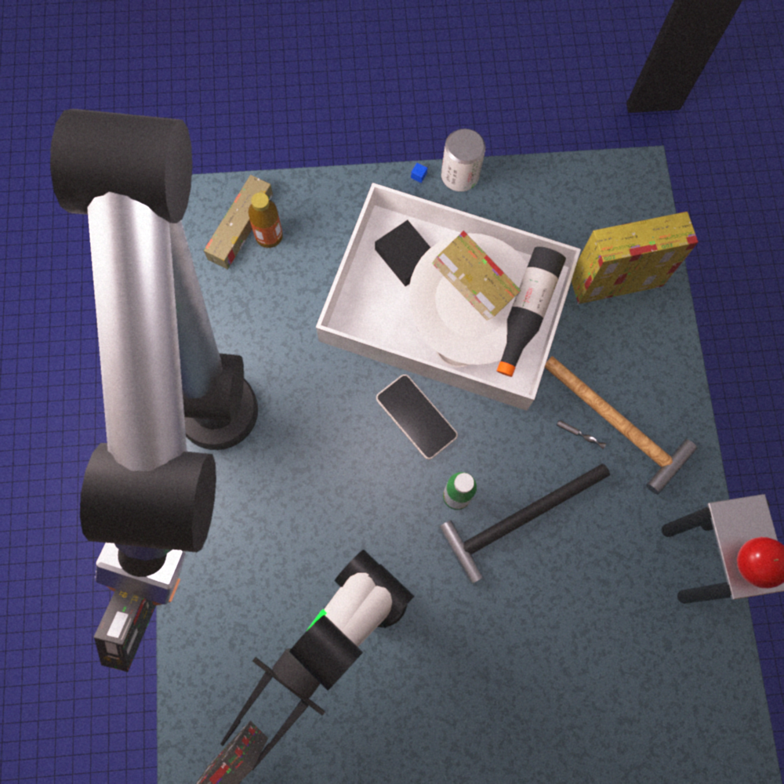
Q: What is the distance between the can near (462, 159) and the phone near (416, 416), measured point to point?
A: 0.48 m
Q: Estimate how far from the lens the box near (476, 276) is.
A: 1.50 m
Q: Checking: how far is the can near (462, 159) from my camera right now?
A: 1.60 m
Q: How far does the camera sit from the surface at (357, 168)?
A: 1.72 m
